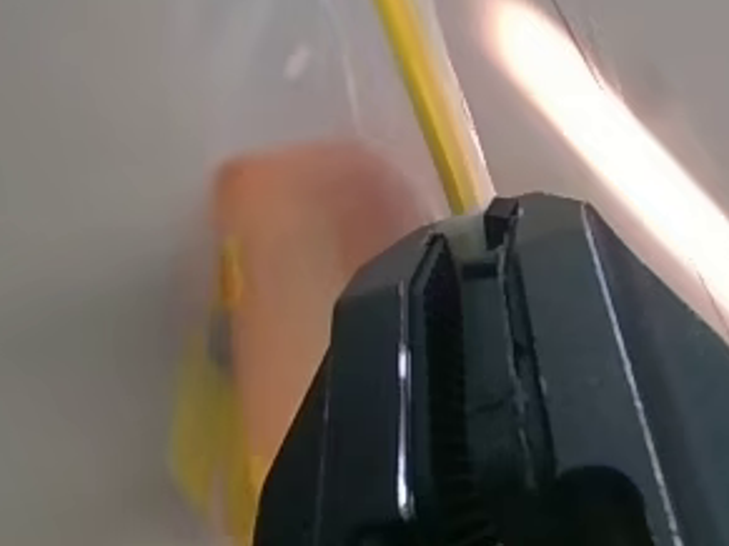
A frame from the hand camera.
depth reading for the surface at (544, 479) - 6.2 centimeters
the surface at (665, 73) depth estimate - 35.9 centimeters
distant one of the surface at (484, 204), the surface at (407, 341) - The surface at (484, 204)
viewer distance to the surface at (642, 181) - 33.5 centimeters
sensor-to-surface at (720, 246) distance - 34.0 centimeters
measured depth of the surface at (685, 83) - 36.2 centimeters
